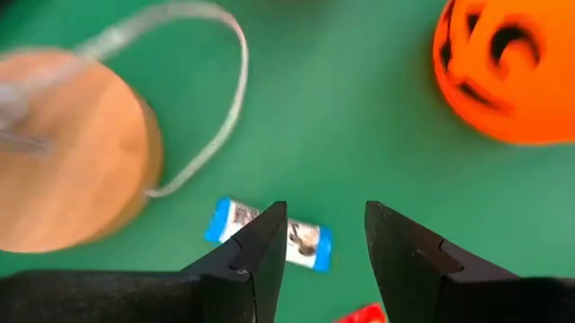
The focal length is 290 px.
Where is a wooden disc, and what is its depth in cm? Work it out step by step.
Location: (73, 188)
Endpoints: (80, 74), (80, 243)
Size in pixels = 243 - 74 = 169 px
Real size ~ 11.3 cm
Depth = focal length * real size / size in pixels = 290 * 11.3 / 169 = 19.4 cm
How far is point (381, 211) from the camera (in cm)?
9.4
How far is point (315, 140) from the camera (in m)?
0.241
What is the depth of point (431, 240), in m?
0.072
